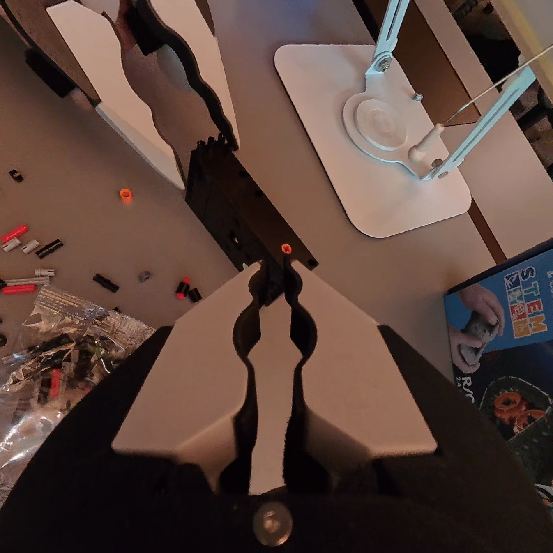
The range from the camera to the spot at (275,344) is 24.2 cm.
From the viewpoint of this photo, the spot at (482,241) is 35.6 cm away.
Measured point to point, the spot at (275,344) and the spot at (533,12) are 23.9 cm apart.
Seen from the camera, the spot at (288,388) lies at a depth of 23.4 cm.
The distance between the camera and the spot at (488,323) comes out to 25.6 cm.
Checking the spot at (533,12) against the spot at (234,428), the one with less depth is the spot at (234,428).
From the lens, the spot at (206,461) is about 6.5 cm away.
